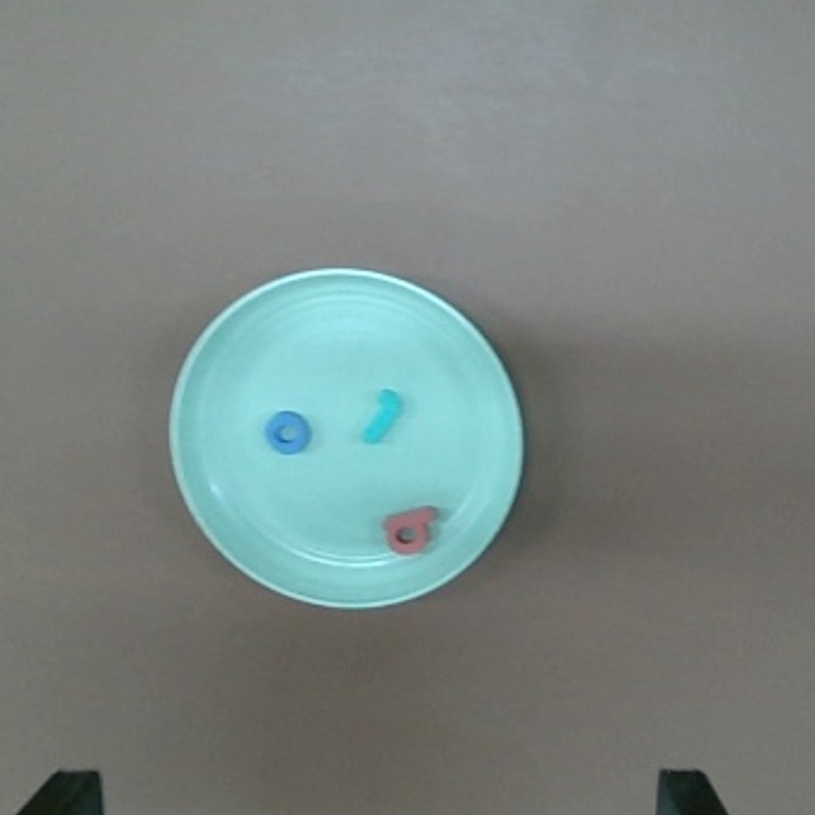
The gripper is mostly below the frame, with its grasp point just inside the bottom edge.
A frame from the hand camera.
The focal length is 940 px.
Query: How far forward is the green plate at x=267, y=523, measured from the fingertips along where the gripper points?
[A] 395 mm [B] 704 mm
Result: A
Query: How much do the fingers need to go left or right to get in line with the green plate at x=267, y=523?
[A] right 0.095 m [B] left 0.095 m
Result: B
